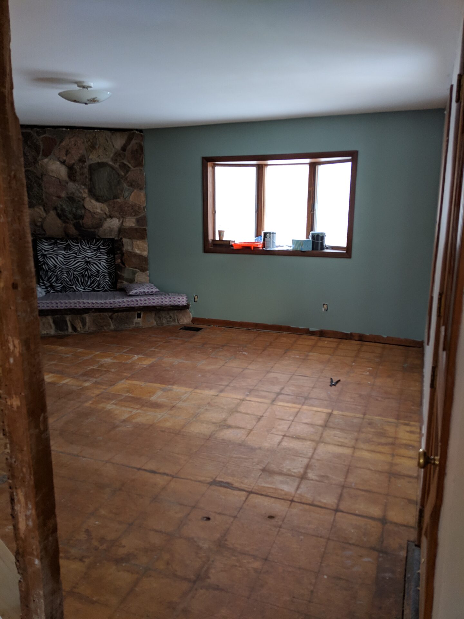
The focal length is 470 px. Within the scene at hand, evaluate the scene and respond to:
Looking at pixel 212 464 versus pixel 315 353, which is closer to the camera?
pixel 212 464

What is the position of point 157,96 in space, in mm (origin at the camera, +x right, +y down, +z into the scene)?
(-641, -1836, 4086)

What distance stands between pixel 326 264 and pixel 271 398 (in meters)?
2.08

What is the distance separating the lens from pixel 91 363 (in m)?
4.58

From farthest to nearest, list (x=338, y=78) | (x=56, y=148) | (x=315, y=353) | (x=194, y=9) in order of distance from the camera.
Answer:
1. (x=56, y=148)
2. (x=315, y=353)
3. (x=338, y=78)
4. (x=194, y=9)

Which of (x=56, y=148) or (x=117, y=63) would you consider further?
(x=56, y=148)

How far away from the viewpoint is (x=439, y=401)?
54.1 inches

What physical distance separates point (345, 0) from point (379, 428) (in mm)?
2538

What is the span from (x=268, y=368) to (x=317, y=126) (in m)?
2.65

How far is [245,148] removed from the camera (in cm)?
542

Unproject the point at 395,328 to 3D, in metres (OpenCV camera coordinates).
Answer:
(1.77, 0.20, 5.11)

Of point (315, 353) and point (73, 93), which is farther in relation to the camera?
point (315, 353)

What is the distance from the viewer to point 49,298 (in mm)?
5672

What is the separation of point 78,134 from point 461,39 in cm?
477

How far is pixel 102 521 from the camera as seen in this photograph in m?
2.32

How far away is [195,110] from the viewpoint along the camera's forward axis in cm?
470

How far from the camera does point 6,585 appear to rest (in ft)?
4.19

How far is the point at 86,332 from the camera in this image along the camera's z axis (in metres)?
5.66

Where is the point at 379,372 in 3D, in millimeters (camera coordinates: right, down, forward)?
(1358, 576, 4352)

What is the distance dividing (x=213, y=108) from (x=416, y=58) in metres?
2.12

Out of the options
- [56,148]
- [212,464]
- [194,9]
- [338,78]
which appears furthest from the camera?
[56,148]

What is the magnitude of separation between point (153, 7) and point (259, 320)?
3.90 m

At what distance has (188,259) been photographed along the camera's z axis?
5945 millimetres
